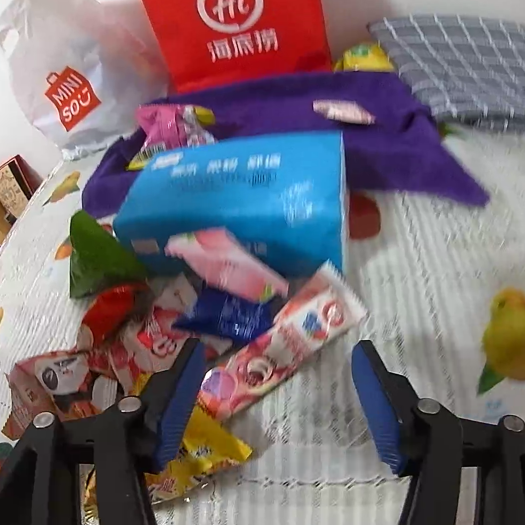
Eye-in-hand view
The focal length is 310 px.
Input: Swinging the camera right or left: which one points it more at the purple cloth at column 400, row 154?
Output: Right.
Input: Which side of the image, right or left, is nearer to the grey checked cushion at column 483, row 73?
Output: Right.
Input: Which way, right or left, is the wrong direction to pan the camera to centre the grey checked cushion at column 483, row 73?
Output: Left.
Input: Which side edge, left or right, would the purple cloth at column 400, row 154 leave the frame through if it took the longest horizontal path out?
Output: Left.
